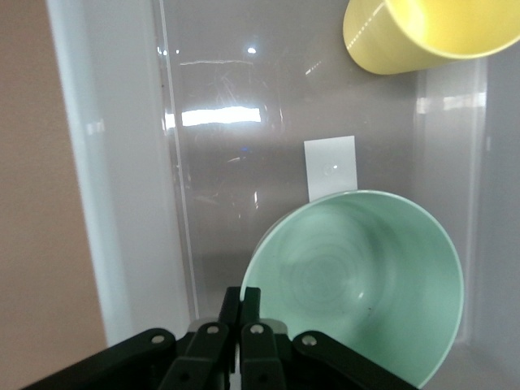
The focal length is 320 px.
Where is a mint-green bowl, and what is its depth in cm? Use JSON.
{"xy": [360, 268], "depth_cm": 21.8}
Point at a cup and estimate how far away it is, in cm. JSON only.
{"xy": [392, 36], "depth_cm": 13.9}
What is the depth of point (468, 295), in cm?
24.3
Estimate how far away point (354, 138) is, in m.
0.22
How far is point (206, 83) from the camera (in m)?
0.21
